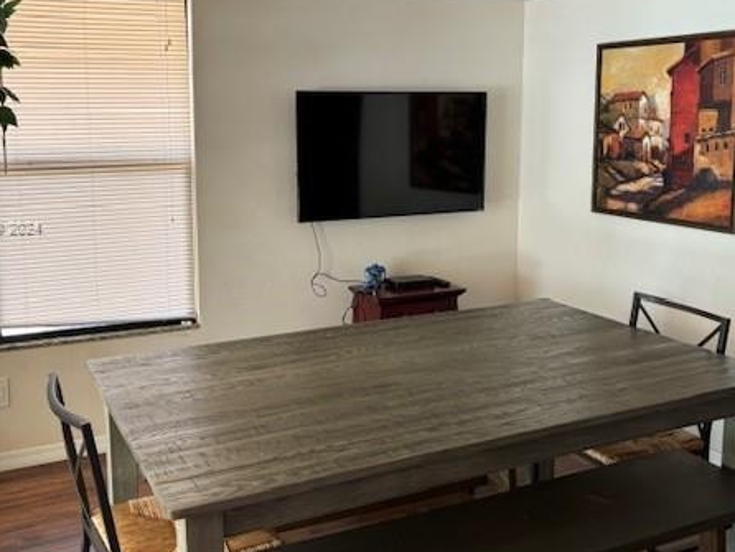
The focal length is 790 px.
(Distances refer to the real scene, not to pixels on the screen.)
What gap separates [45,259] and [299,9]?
1.69m

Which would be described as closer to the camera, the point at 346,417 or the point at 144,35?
the point at 346,417

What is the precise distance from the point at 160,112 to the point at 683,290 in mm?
2528

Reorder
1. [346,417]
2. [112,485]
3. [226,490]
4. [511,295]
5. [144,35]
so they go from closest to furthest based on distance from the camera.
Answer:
[226,490]
[346,417]
[112,485]
[144,35]
[511,295]

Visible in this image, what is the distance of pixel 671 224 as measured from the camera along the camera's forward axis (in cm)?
362

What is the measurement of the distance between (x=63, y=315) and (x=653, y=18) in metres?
3.02

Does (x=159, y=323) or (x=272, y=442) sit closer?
(x=272, y=442)

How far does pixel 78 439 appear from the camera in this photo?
3451 mm

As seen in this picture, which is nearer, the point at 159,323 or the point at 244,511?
the point at 244,511

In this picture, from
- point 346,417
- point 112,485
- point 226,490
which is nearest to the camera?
point 226,490

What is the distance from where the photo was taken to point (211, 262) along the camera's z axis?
12.5 ft

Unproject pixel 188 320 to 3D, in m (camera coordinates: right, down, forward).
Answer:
(-0.87, 0.22, 3.84)

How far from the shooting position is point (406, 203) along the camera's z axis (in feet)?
13.6

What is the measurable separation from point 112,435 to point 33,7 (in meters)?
1.94

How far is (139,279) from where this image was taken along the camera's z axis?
371 centimetres

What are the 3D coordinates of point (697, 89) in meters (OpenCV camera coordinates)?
(1.41, -0.80, 3.39)

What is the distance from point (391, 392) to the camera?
224 cm

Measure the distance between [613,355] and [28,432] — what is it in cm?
259

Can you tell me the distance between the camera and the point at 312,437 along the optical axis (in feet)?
6.41

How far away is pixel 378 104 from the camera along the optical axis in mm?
3963

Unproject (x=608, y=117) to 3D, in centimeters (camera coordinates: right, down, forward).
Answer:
(118, -78, 386)

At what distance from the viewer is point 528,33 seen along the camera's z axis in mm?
4364

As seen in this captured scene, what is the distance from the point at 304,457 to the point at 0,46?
1861 mm
